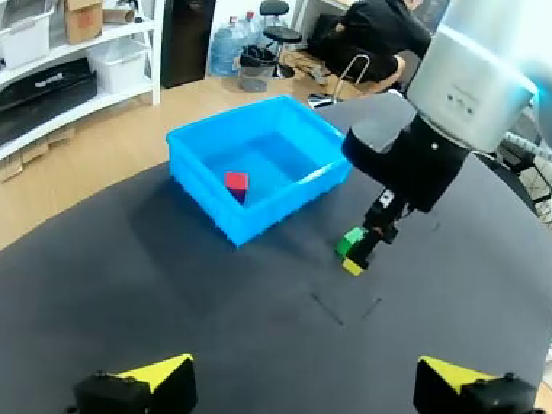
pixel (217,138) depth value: 43.7 cm
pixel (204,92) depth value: 194.4 cm
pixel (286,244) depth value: 38.3 cm
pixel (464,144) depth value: 21.2 cm
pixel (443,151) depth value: 23.1 cm
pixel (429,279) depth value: 39.4 cm
